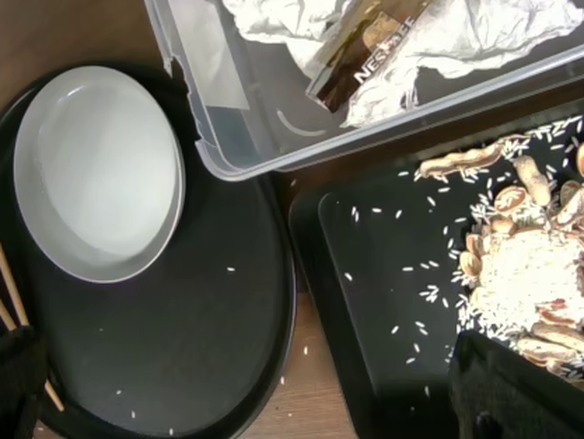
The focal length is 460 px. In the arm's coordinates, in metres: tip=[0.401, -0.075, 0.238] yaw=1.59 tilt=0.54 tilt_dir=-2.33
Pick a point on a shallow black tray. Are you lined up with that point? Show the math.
Shallow black tray: pixel (363, 248)
Spot straight below the gripper: (381, 218)
Error right in the image: about -0.012 m
Error up in the image: about -0.023 m
Image right, in the arm's axes = (cos(yaw), sin(yaw)) = (cos(1.59), sin(1.59)) = (-0.019, 1.000)
Image up, in the arm's axes = (-sin(yaw), cos(yaw)) = (-1.000, -0.019)
Move = error right * image right + error up * image up = -0.012 * (-0.019, 1.000) + (-0.023) * (-1.000, -0.019) = (0.023, -0.012) m
New position = tip + move = (0.401, -0.075) + (0.023, -0.012) = (0.424, -0.087) m
Distance to move = sqrt(0.023^2 + (-0.012)^2) = 0.026 m
Lined up (within 0.02 m)? 0.026 >= 0.02, so no
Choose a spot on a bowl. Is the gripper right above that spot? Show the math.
Bowl: pixel (98, 164)
Spot straight below the gripper: (381, 218)
Error right in the image: about -0.249 m
Error up in the image: about 0.034 m
Image right, in the arm's axes = (cos(yaw), sin(yaw)) = (cos(1.59), sin(1.59)) = (-0.019, 1.000)
Image up, in the arm's axes = (-sin(yaw), cos(yaw)) = (-1.000, -0.019)
Move = error right * image right + error up * image up = -0.249 * (-0.019, 1.000) + 0.034 * (-1.000, -0.019) = (-0.029, -0.250) m
New position = tip + move = (0.401, -0.075) + (-0.029, -0.250) = (0.372, -0.325) m
Distance to move = sqrt((-0.029)^2 + (-0.250)^2) = 0.252 m
Lined up (within 0.02 m)? 0.252 >= 0.02, so no
